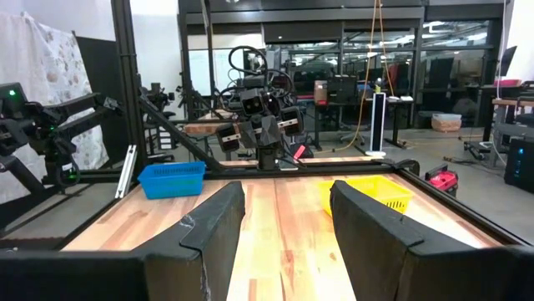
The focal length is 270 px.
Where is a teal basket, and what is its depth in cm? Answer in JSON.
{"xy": [173, 180], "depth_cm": 63.7}
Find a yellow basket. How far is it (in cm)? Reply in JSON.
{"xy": [377, 186], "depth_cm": 59.2}
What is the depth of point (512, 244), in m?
0.422
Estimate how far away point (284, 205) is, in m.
0.598
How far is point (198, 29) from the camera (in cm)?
342.6
